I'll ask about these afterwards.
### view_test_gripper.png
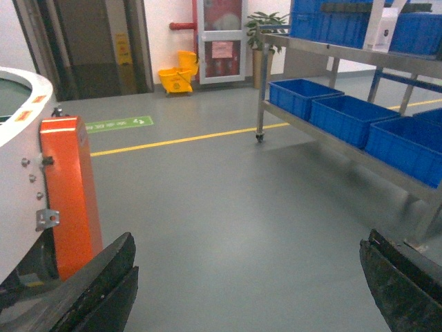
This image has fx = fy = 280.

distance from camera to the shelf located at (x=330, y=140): 1698mm
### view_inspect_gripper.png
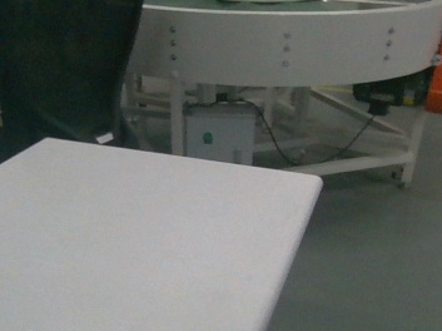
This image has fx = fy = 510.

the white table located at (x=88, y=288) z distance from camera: 514mm
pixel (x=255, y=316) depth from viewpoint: 476mm
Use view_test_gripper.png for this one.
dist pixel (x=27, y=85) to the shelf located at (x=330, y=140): 1534mm
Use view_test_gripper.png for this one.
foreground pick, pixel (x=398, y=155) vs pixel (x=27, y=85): pixel (x=27, y=85)
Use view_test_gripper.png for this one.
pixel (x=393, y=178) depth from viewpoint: 1361mm
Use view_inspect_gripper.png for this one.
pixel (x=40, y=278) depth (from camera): 530mm
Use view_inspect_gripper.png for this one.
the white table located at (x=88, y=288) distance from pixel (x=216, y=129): 1389mm
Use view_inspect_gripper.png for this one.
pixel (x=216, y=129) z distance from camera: 1874mm
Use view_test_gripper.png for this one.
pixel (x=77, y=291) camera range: 70mm
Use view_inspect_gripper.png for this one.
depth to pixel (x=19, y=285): 520mm
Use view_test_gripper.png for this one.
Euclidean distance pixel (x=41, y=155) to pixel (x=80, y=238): 223mm
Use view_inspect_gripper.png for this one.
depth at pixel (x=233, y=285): 522mm
